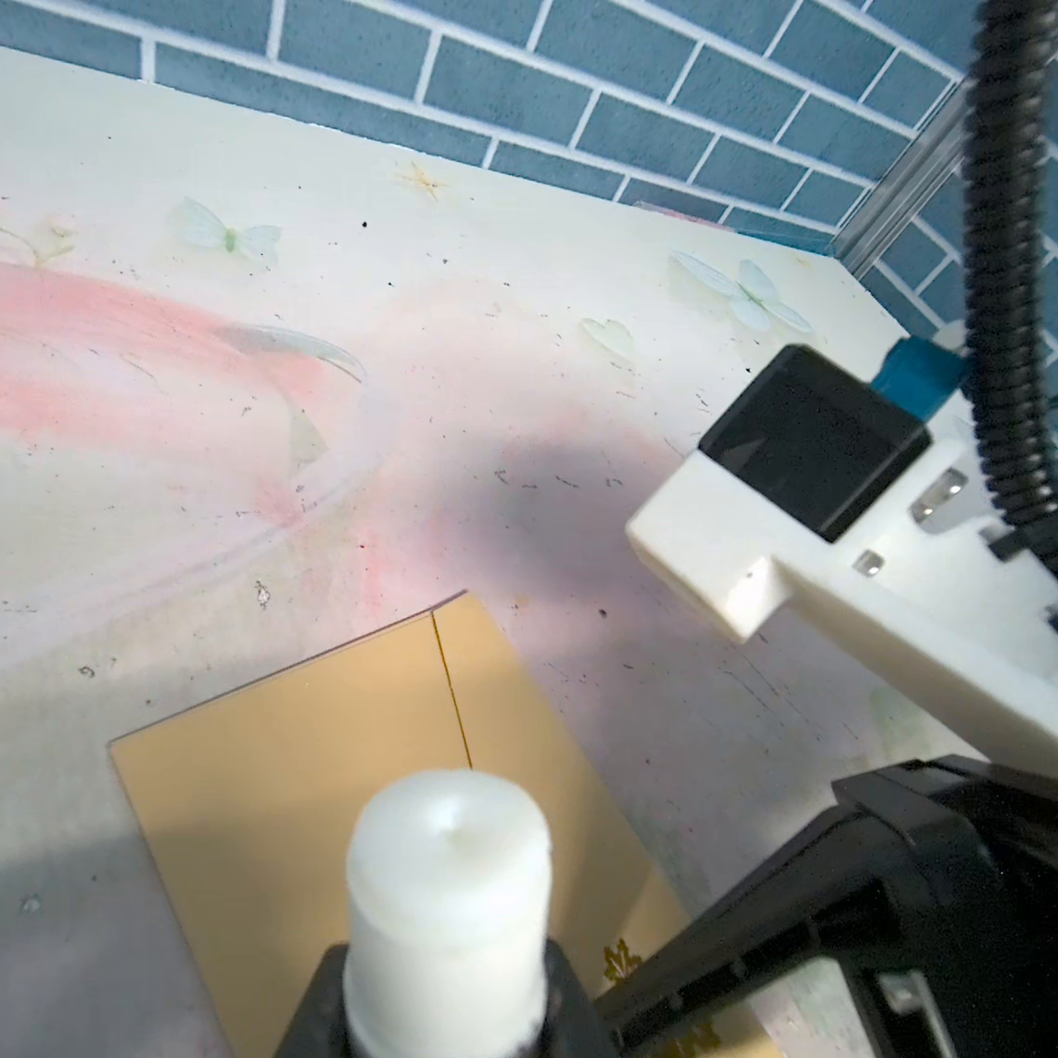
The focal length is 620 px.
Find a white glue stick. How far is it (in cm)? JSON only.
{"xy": [452, 847], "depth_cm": 6.6}
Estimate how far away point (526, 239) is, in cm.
36.4
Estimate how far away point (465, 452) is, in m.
0.243
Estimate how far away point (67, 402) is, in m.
0.189
